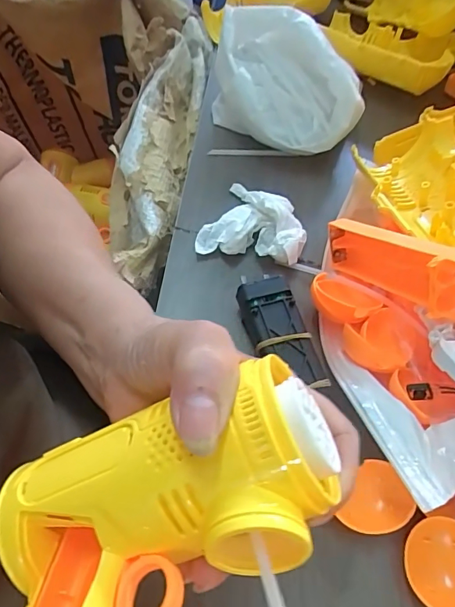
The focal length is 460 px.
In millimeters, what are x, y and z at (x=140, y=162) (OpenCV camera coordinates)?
(-71, -115, 378)

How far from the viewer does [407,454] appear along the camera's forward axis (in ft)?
0.736

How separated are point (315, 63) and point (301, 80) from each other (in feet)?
0.049

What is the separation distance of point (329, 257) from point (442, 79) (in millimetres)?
228

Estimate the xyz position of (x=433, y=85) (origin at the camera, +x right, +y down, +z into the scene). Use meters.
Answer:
(0.180, -0.190, 0.427)

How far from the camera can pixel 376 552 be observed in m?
0.228

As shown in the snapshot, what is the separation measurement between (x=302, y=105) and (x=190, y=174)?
10.6 cm

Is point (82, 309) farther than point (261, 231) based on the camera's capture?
No

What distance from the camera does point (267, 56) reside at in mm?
388

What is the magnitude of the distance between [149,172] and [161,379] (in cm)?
24.0

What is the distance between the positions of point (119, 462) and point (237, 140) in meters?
0.318

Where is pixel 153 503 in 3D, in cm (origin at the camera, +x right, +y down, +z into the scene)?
(-2.5, 6.7, 14.6)

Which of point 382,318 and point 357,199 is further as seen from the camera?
point 357,199

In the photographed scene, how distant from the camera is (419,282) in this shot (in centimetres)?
27.0

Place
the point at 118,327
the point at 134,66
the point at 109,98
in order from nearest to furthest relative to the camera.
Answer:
the point at 118,327
the point at 134,66
the point at 109,98

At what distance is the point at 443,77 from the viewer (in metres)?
0.423

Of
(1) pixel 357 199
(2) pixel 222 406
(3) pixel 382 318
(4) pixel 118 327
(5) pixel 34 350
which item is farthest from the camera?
(1) pixel 357 199

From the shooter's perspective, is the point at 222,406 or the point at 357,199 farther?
the point at 357,199

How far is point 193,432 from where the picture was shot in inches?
5.26

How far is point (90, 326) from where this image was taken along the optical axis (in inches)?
8.76

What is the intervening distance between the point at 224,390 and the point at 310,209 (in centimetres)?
25.3

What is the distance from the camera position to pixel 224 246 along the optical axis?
325mm

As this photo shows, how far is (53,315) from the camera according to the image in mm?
242
